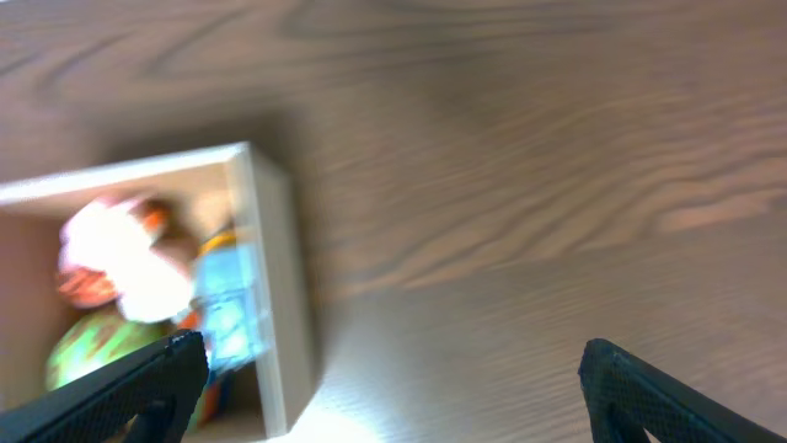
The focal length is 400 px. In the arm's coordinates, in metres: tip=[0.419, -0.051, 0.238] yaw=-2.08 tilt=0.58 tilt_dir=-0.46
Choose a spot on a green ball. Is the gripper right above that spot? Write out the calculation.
Green ball: at (105, 337)
Spot straight below the gripper: (401, 304)
Gap right in the image ≈ -0.220 m
Gap up in the image ≈ -0.022 m
Image right, in the arm's axes = (cos(yaw), sin(yaw)) = (cos(-2.08), sin(-2.08)) = (-0.487, -0.873)
Image up, in the arm's axes = (-sin(yaw), cos(yaw)) = (0.873, -0.487)
Move = gap right × image right + gap up × image up = -0.220 × (-0.487, -0.873) + (-0.022) × (0.873, -0.487) = (0.088, 0.203) m
Target = tip + move = (0.419, -0.051) + (0.088, 0.203) = (0.507, 0.152) m
Length of the move = √(0.088² + 0.203²) = 0.221 m
Lined up (within 0.02 m)? 0.221 ≥ 0.02, so no
